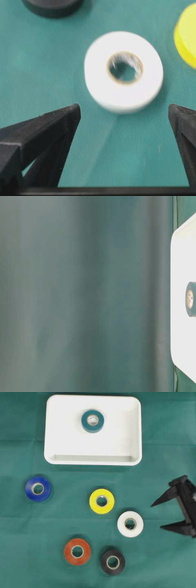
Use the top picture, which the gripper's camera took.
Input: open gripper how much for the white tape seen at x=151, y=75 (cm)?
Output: 7.7 centimeters
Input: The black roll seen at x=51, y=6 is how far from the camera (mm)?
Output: 268 millimeters
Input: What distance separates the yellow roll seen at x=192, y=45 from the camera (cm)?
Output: 28.0 centimeters
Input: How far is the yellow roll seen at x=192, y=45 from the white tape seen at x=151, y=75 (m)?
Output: 0.059 meters
